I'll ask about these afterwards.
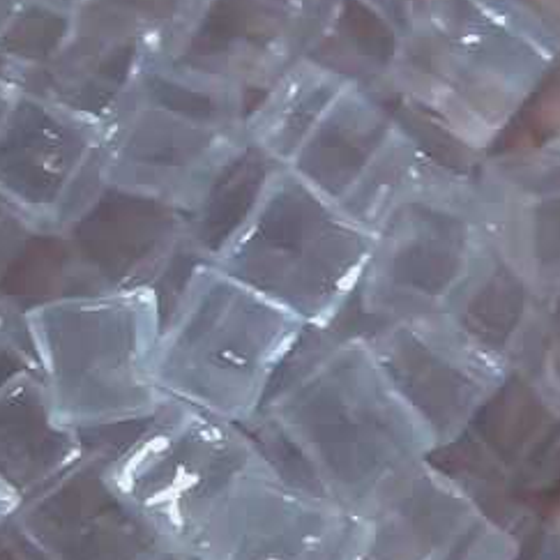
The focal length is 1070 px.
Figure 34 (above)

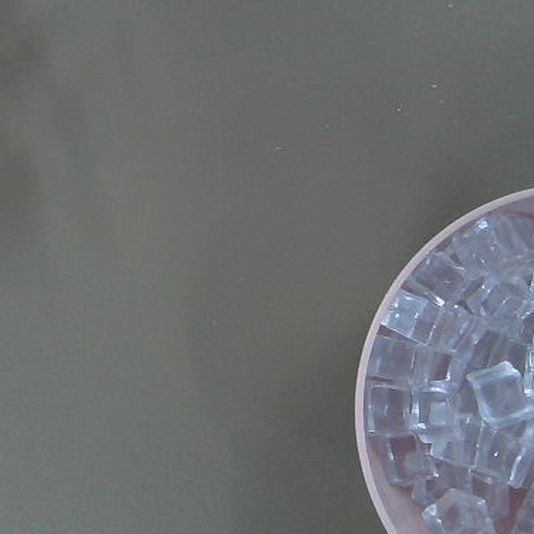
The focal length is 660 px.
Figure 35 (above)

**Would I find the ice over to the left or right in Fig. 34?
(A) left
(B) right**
A

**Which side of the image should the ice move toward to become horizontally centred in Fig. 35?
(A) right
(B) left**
B

